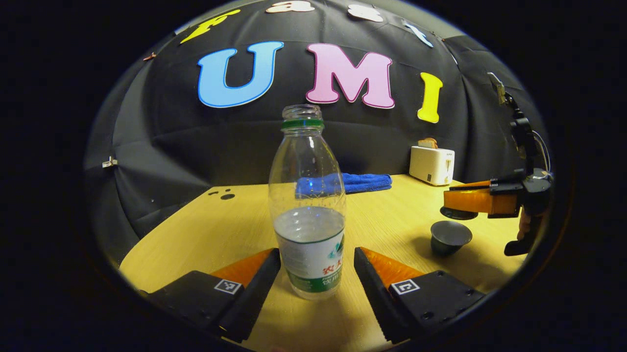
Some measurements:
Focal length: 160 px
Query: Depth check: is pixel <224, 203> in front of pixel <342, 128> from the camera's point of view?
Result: yes
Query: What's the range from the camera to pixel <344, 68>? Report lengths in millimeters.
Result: approximately 413mm
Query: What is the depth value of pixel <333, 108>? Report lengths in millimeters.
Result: approximately 478mm
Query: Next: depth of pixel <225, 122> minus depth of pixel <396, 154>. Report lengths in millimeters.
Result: approximately -174mm
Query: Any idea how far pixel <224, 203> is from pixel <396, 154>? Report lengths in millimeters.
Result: approximately 683mm
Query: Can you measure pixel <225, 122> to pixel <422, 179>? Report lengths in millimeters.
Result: approximately 801mm
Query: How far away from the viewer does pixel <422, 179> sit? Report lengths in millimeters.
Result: approximately 561mm
